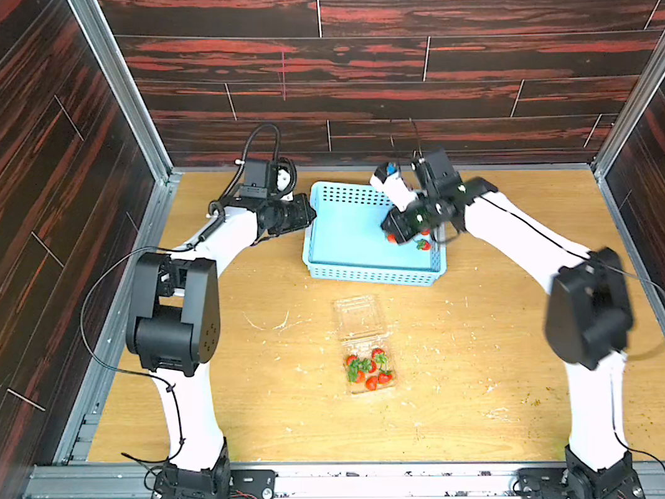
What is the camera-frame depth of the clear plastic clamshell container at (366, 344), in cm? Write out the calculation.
Opposite edges: (355, 295), (377, 394)
True span ≈ 20.5 cm
Span in pixels = √((377 - 355)² + (394 - 295)²) = 101 px
Focal length ≈ 460 px
Depth = focal length × true span / span in pixels = 460 × 20.5 / 101 = 93.4 cm
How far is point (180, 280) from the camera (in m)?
0.57
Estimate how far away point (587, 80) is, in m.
1.05
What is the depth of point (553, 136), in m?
1.19
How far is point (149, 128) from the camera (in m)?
1.15
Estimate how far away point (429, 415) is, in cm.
83.6
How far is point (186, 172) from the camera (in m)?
1.23
